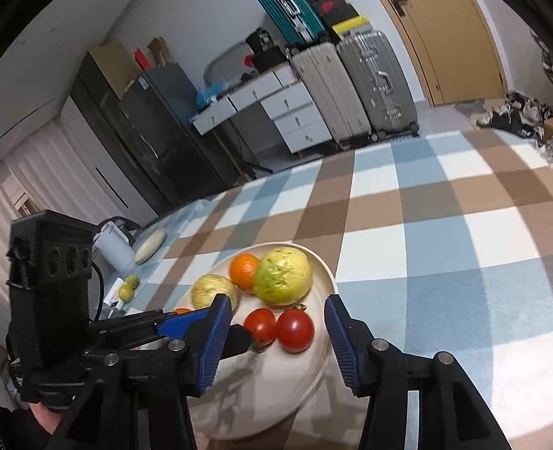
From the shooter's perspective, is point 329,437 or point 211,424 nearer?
point 329,437

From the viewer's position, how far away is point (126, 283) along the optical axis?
0.649 m

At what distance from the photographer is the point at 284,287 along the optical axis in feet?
0.577

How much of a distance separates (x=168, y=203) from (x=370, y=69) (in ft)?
8.300

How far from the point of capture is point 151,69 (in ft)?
4.968

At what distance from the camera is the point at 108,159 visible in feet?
7.767

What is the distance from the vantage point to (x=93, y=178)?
102.27 inches

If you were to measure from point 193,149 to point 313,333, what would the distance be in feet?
6.770

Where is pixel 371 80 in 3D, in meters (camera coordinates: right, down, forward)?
(0.596, -0.936, 1.178)

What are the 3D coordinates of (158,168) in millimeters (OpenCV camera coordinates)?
(-1289, -636, 2244)

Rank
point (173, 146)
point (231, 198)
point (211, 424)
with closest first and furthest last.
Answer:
point (211, 424), point (231, 198), point (173, 146)

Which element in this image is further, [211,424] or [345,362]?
[211,424]

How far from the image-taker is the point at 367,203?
260mm

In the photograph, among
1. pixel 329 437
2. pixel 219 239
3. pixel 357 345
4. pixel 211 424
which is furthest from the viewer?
pixel 219 239

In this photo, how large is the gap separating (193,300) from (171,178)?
2.384 meters

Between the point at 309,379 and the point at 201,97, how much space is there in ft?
7.111

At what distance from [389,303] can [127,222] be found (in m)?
2.068

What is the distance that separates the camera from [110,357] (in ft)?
0.186

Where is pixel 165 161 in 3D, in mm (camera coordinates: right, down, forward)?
(-1132, -672, 2120)

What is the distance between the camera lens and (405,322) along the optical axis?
0.443ft

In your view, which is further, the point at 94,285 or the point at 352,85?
the point at 352,85

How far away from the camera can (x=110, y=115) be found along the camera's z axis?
1.888 m

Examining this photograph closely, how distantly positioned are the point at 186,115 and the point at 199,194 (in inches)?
32.63
